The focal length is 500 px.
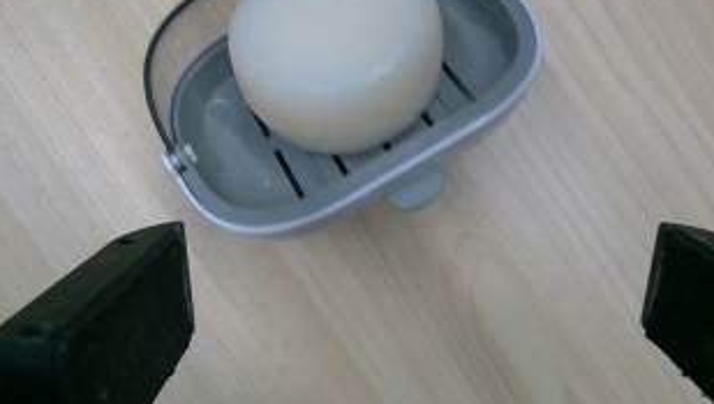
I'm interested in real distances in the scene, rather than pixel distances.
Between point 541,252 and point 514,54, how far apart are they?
9.0 centimetres

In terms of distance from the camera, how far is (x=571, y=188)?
0.21 m

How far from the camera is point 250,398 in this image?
0.21 metres

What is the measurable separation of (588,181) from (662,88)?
0.176ft

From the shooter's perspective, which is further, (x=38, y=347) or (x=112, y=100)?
(x=112, y=100)

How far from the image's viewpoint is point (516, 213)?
214mm

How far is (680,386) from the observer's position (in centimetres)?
21.4

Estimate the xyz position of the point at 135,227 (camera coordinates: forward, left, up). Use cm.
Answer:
(20.9, 9.1, -1.1)

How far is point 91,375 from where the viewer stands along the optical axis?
0.06 m

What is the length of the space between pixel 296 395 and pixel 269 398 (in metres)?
0.01

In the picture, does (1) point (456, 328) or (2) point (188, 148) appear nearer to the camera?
(2) point (188, 148)

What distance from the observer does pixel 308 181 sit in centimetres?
18.3

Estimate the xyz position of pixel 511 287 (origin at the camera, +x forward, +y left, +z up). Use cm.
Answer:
(21.3, -6.7, -3.7)

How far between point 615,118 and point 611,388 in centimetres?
11.8

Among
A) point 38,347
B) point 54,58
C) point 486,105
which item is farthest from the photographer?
point 54,58

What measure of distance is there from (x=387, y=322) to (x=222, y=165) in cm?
9.2

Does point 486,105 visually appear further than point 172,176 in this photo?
No

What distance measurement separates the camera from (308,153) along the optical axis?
0.603ft

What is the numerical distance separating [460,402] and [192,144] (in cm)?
15.0

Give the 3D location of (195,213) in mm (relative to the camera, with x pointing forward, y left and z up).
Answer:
(210, 67, -5)

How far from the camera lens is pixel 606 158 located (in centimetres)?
21.6

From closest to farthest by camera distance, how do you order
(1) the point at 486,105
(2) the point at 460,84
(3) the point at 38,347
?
(3) the point at 38,347 < (1) the point at 486,105 < (2) the point at 460,84

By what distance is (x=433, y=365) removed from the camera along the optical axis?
0.692 ft
